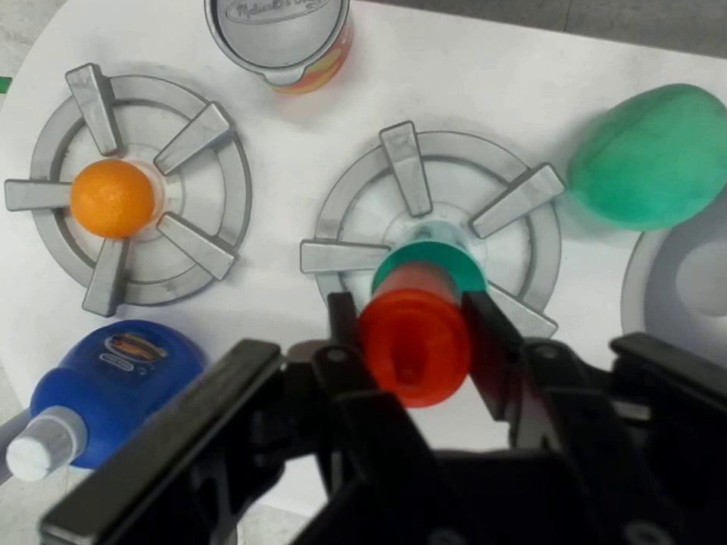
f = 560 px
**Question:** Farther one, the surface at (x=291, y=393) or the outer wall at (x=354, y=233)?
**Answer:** Not in view.

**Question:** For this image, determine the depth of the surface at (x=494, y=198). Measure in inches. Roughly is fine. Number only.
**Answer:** 12

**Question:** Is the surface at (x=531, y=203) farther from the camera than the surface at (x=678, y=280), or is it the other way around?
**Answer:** surface at (x=678, y=280)

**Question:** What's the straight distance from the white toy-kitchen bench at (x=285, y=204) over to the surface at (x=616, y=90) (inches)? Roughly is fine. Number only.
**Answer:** 7

